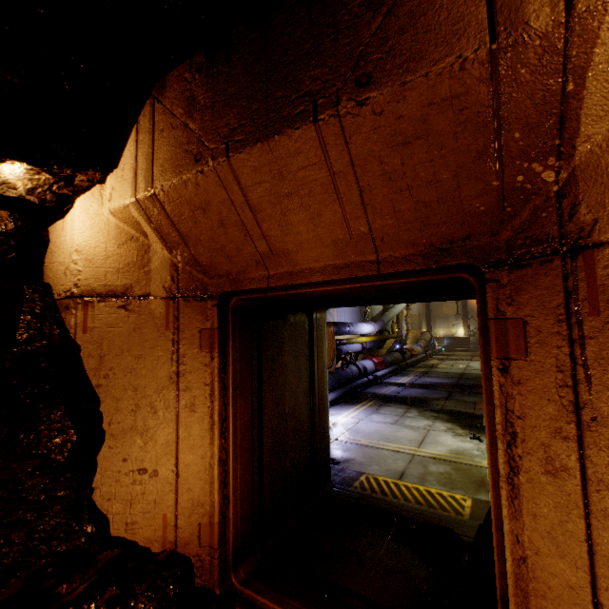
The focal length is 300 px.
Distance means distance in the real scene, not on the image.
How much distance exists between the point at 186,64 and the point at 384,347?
60.7 ft

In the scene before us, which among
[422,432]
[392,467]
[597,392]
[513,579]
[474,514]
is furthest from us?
[422,432]

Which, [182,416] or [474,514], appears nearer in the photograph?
[182,416]

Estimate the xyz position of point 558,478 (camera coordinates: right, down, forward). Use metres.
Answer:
(1.08, 0.74, 1.30)

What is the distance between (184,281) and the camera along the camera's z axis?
2.62 meters

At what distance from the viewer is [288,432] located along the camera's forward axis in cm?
336

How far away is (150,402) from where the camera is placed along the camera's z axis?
2512 millimetres

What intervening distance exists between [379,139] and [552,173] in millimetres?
761

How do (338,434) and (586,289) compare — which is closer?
(586,289)

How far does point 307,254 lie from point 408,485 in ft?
12.2

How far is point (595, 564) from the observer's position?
118cm

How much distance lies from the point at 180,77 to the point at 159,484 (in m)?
3.09

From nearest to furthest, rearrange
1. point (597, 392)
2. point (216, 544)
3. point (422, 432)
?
point (597, 392) → point (216, 544) → point (422, 432)

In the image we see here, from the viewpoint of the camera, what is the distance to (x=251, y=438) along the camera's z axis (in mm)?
2775

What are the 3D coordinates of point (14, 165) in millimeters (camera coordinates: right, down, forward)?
(-1990, -958, 2092)

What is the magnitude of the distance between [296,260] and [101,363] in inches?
72.1

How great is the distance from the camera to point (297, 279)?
2.18 meters

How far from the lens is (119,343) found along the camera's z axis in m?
2.53

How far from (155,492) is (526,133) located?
330cm

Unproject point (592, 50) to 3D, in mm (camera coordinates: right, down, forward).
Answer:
(1001, -882, 1059)

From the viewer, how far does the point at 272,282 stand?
2.29 m

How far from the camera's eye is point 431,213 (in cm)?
160

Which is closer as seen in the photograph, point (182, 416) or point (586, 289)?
point (586, 289)
